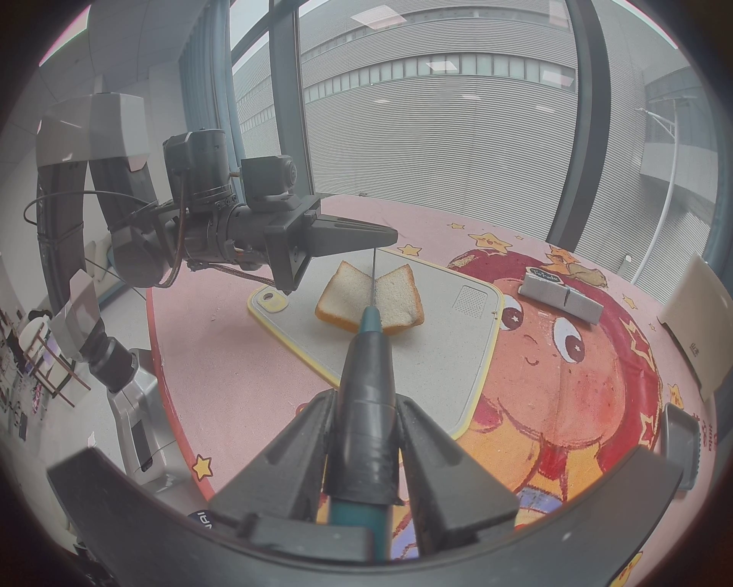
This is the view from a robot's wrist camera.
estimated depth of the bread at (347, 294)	19.3 centimetres.
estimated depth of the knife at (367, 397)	7.0 centimetres.
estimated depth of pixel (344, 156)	101.5 centimetres.
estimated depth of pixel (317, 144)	106.8 centimetres.
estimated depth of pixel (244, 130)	133.7 centimetres.
